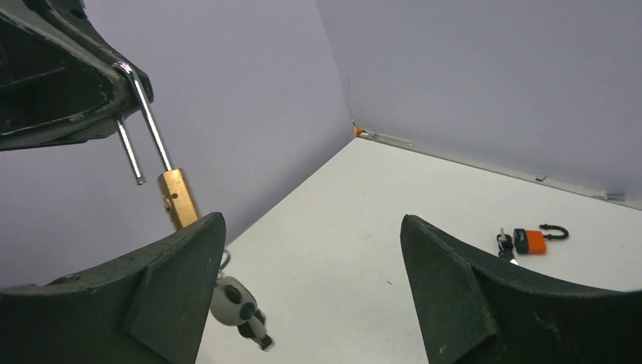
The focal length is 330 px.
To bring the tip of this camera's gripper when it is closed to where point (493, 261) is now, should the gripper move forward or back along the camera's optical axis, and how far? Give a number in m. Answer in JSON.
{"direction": "back", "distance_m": 0.057}

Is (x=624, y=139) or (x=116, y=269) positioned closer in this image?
(x=116, y=269)

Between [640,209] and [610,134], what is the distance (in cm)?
14.2

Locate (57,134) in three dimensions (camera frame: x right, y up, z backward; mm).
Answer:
(-130, 23, -162)

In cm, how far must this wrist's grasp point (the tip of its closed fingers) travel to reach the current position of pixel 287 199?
74.1

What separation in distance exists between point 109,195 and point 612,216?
0.933 meters

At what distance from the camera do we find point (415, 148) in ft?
2.931

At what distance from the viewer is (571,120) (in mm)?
584

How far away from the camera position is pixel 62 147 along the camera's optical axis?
579mm

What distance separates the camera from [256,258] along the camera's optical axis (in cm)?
75.0

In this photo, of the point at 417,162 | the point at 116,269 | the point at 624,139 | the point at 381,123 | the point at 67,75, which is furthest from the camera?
the point at 381,123

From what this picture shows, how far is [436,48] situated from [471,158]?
0.906 feet

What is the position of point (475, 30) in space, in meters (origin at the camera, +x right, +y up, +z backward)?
(0.292, 0.281, -0.608)

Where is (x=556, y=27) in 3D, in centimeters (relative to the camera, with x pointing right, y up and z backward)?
(37.9, 24.4, -51.6)

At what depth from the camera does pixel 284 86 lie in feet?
2.786

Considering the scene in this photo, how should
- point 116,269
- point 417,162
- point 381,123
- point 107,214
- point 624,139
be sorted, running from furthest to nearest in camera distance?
point 381,123
point 417,162
point 107,214
point 624,139
point 116,269

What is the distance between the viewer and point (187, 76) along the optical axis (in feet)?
2.252

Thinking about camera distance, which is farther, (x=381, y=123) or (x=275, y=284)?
(x=381, y=123)

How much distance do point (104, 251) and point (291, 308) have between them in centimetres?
40.7

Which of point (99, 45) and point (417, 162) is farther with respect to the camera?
point (417, 162)

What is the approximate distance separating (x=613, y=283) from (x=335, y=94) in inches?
29.38

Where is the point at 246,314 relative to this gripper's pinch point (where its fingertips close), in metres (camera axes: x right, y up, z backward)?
(-0.035, -0.051, -0.021)

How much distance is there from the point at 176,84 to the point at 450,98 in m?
0.595

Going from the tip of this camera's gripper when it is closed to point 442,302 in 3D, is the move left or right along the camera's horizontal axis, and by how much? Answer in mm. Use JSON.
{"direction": "right", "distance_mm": 42}

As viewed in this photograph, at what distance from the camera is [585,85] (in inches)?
21.07

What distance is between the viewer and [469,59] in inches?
25.71

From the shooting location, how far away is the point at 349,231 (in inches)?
28.63
